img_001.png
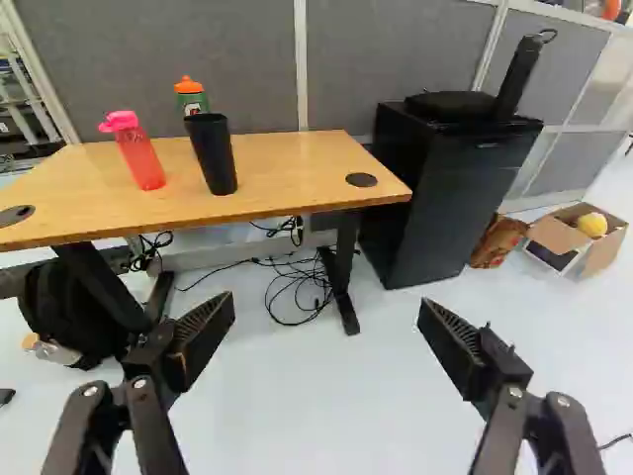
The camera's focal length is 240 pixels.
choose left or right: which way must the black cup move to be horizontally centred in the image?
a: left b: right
b: right

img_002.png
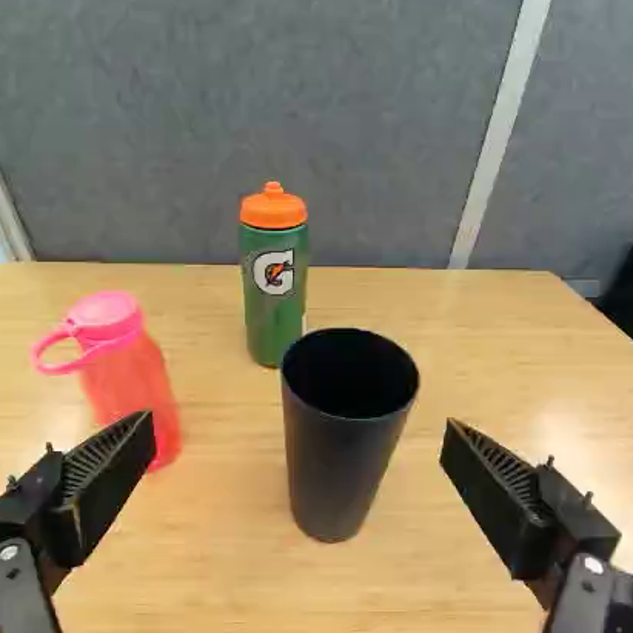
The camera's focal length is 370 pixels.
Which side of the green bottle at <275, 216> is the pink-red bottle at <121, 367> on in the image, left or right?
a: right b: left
b: left

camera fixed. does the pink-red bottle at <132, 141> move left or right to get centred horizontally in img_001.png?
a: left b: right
b: right

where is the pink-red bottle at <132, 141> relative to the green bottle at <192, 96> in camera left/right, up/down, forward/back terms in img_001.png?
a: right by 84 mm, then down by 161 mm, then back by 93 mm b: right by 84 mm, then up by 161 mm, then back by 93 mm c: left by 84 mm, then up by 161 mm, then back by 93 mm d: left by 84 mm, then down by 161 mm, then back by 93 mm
d: left by 84 mm, then down by 161 mm, then back by 93 mm

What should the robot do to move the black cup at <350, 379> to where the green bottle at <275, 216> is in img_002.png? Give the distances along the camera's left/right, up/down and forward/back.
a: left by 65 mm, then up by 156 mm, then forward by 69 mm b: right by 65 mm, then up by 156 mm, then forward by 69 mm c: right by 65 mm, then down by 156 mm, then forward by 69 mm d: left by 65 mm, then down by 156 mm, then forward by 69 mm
a: left by 65 mm, then up by 156 mm, then forward by 69 mm

